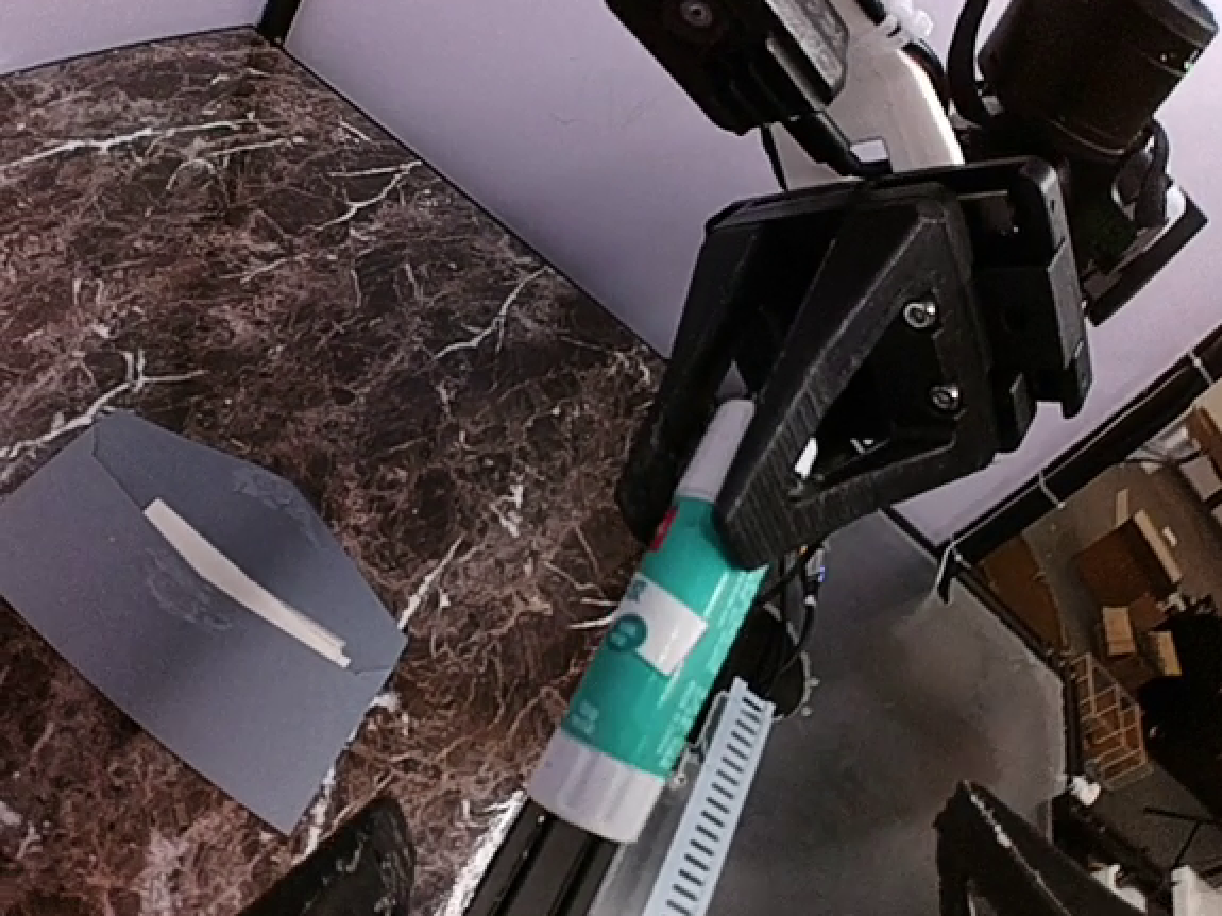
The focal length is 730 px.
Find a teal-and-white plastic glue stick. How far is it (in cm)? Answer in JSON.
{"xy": [602, 774], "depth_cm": 12.1}
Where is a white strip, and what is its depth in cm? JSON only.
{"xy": [200, 553], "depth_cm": 32.3}
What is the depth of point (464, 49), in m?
0.669
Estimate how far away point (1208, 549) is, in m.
3.506
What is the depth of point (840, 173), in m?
0.169
